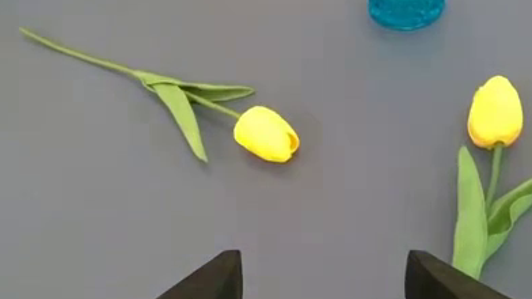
Suppose a gust pushed the leaf at (x=516, y=201) rightward in the camera's view. Would that bring it nearer to the yellow tulip at (x=266, y=135) side to side? Answer: no
For someone facing the lens head-on, which arm, left or right, could reach the leaf at (x=516, y=201) without crossing their body? Answer: left
